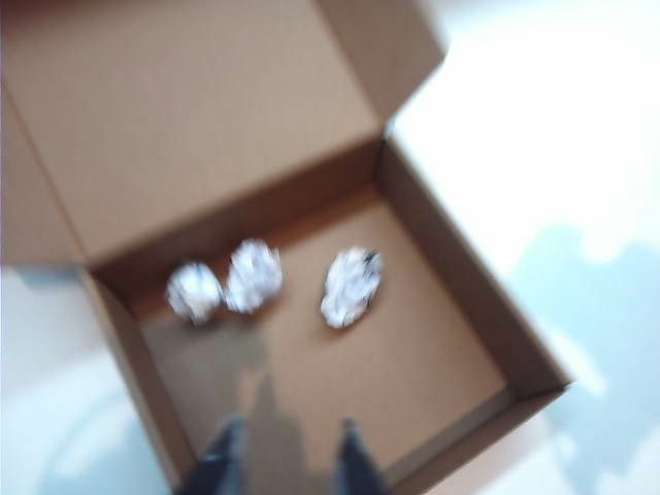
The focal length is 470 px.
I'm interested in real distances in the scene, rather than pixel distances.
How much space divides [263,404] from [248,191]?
13.6 centimetres

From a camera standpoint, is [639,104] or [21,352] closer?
[21,352]

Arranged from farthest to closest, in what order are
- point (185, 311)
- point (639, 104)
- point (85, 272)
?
point (639, 104), point (185, 311), point (85, 272)

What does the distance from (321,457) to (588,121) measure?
1.144ft

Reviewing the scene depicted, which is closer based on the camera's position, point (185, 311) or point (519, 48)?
point (185, 311)

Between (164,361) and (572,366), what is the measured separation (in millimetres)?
275

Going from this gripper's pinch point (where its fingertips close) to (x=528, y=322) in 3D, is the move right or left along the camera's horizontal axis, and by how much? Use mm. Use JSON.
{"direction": "right", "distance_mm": 118}

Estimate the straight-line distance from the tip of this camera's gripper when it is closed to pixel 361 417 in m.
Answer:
0.22

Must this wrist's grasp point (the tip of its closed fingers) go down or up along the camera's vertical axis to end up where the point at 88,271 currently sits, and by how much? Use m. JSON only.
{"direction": "up", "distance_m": 0.025}

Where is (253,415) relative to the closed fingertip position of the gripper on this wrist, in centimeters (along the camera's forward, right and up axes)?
(20.2, -4.5, -6.7)

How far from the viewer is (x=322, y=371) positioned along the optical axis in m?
0.31

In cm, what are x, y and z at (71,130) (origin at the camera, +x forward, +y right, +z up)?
(29.0, -16.5, 7.3)

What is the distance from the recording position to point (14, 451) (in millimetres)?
280

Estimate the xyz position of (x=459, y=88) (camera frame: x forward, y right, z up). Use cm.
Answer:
(40.9, 10.5, 14.0)

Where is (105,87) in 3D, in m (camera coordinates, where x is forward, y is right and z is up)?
(0.299, -0.148, 0.103)

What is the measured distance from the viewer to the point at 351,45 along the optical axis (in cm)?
32.8

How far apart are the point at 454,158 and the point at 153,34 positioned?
9.35 inches

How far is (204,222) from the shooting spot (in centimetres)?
29.5

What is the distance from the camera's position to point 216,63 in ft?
1.03

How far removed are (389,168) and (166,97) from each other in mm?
155

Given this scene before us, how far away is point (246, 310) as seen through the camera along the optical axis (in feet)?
1.05

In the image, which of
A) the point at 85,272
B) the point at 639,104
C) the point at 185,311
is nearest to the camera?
the point at 85,272

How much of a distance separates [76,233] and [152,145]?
70mm

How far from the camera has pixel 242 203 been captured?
0.990 ft

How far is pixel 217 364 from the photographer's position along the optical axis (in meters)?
0.31

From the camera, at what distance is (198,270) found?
0.30 metres

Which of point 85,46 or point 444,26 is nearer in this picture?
point 85,46
